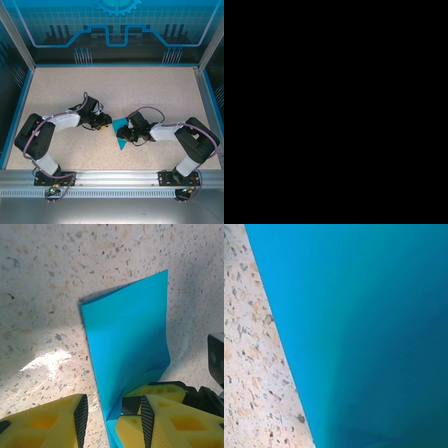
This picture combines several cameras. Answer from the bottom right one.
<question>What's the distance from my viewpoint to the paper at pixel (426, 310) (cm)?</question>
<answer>6.9 cm</answer>
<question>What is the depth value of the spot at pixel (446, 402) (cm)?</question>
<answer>6.9 cm</answer>
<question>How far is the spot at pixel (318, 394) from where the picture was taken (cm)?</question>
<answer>9.7 cm</answer>
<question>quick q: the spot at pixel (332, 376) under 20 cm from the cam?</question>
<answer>Yes</answer>
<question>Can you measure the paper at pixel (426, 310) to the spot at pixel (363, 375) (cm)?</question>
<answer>2.5 cm</answer>
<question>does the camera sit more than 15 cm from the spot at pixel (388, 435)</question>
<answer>No</answer>
